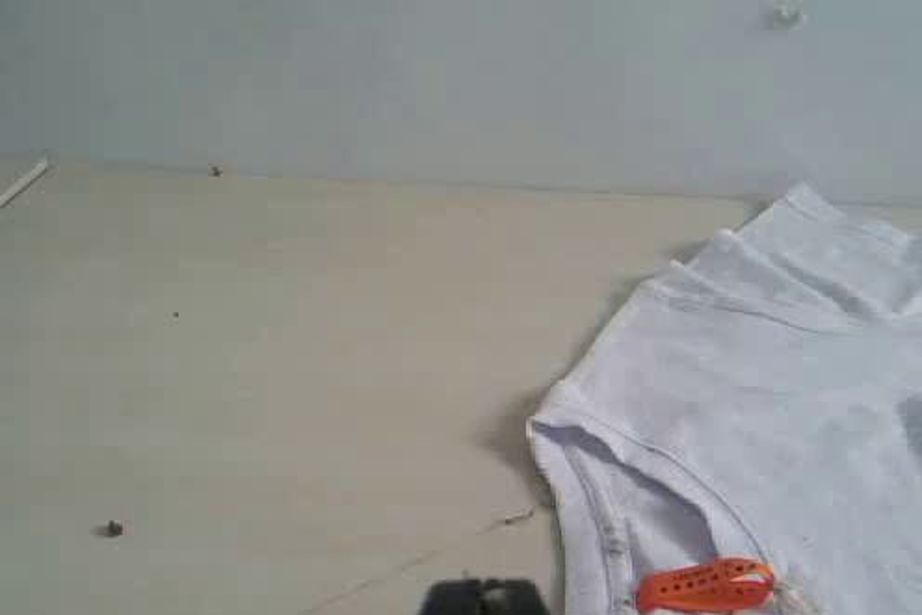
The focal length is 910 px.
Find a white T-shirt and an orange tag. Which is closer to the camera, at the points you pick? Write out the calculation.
White T-shirt: at (763, 413), depth ~ 44.8 cm
Orange tag: at (729, 584), depth ~ 33.8 cm
Compare the depths: 33.8 < 44.8
Closer to the camera: orange tag
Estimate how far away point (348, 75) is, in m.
0.62
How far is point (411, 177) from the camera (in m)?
0.67
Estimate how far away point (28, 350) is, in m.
0.47
